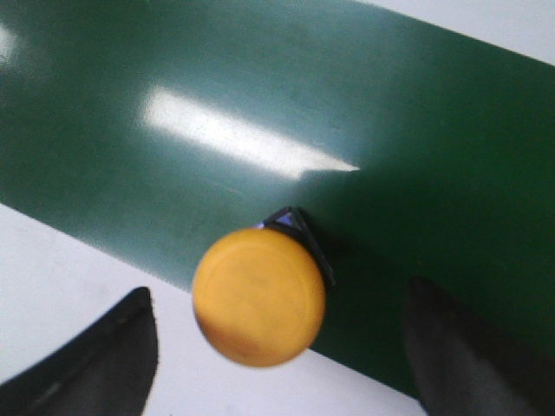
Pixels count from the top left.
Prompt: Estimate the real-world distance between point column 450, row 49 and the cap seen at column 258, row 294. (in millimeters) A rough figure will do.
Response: 137 millimetres

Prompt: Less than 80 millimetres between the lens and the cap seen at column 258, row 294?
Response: No

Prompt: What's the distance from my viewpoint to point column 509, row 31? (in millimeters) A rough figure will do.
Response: 235 millimetres

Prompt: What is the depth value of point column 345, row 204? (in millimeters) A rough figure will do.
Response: 188 millimetres

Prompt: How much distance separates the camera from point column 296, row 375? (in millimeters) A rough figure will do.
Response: 261 millimetres

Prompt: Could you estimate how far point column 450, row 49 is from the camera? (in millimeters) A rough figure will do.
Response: 180 millimetres

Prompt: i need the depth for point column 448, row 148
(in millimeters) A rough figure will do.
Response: 181 millimetres

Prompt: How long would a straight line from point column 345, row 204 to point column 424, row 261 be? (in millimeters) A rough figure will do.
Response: 41 millimetres

